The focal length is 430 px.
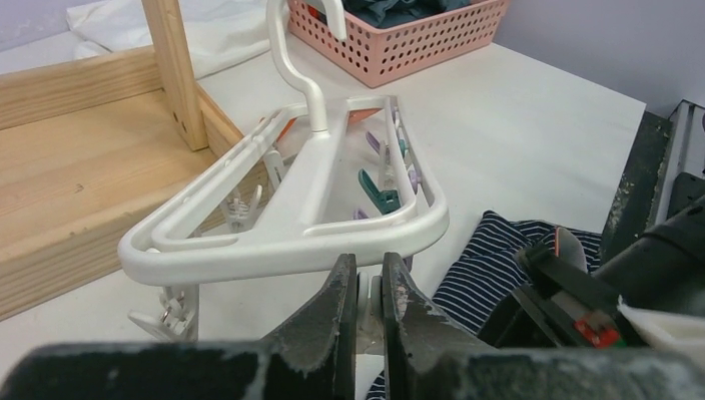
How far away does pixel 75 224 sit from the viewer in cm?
31.7

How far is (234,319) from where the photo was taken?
13.02 inches

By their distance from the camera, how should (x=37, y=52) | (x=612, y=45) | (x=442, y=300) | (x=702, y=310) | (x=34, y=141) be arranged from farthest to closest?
(x=612, y=45) > (x=37, y=52) > (x=34, y=141) > (x=442, y=300) > (x=702, y=310)

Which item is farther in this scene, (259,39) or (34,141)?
(259,39)

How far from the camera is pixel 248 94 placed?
53.6 centimetres

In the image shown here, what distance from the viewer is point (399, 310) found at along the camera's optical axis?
0.092 meters

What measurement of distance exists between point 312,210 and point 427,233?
0.176 ft

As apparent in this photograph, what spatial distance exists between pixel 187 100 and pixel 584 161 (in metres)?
0.441

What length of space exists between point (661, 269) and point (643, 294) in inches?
0.48

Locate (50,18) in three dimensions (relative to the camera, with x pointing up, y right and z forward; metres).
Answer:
(0.235, -0.391, 0.583)

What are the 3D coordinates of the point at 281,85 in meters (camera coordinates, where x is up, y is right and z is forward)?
(0.144, -0.088, 0.555)

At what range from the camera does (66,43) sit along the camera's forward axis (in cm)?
57.8

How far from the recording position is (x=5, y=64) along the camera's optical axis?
21.17 inches

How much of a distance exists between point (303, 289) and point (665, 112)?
2.119 ft

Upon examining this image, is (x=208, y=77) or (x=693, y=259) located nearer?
(x=693, y=259)

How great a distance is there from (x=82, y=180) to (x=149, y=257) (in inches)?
12.16

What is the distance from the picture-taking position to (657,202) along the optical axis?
0.466 m

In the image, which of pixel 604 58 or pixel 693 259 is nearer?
pixel 693 259

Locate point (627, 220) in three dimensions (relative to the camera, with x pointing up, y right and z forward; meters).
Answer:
(-0.022, 0.300, 0.453)

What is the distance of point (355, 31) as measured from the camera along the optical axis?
1.736ft

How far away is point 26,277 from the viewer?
30.9 cm

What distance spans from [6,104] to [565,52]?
0.746 metres

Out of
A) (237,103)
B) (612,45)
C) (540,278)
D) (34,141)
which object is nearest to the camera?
(540,278)
